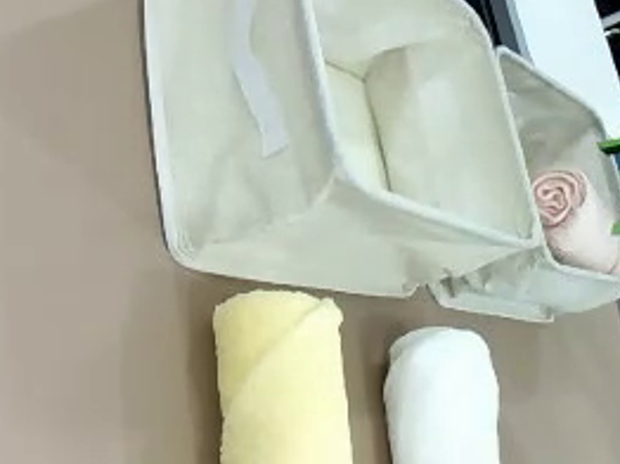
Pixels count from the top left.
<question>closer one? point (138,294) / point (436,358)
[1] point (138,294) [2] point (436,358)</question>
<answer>1</answer>
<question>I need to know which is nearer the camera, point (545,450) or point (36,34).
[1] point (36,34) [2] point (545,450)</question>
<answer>1</answer>
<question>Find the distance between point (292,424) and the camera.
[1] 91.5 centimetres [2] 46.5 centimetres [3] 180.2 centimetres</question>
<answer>2</answer>
